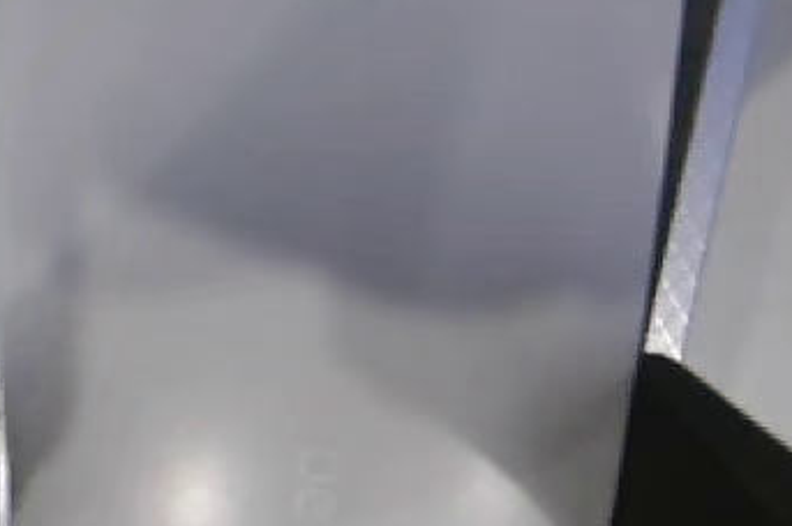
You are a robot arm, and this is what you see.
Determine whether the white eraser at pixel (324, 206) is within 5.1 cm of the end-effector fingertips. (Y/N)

Y

